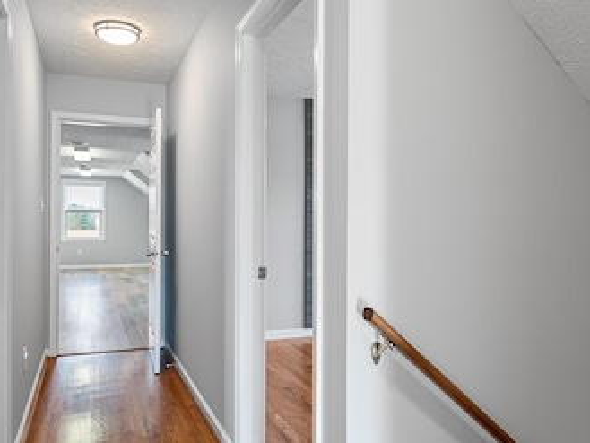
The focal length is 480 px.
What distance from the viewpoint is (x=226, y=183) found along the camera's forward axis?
251 centimetres

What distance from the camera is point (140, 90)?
4.41 meters

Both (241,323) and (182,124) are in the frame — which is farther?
(182,124)

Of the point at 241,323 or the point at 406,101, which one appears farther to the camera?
the point at 241,323

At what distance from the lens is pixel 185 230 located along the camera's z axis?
11.6ft

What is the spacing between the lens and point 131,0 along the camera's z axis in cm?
278

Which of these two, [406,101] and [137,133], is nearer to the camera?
[406,101]

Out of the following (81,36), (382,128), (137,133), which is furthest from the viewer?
(137,133)

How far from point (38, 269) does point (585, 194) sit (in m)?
3.45

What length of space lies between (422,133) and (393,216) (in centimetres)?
27

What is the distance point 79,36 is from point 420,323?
308cm

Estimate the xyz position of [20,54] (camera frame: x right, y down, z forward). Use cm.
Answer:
(-149, -90, 253)

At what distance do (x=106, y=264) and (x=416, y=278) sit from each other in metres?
11.8

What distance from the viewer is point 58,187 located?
4.23 meters

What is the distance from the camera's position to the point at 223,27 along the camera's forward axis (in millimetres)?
2612

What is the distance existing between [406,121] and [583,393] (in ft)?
3.85

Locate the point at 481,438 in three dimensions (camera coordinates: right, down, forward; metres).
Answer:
(0.59, 0.69, 1.56)

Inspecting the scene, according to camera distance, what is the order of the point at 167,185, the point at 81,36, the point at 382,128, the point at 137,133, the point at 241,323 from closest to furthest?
the point at 382,128 → the point at 241,323 → the point at 81,36 → the point at 167,185 → the point at 137,133

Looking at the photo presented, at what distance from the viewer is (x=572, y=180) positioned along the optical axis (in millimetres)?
1692

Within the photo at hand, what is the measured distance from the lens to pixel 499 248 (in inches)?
62.1

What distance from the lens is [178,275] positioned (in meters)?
3.76

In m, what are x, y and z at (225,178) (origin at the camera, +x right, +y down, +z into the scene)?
(-0.38, -0.23, 2.54)

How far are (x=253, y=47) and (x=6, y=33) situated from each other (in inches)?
43.3
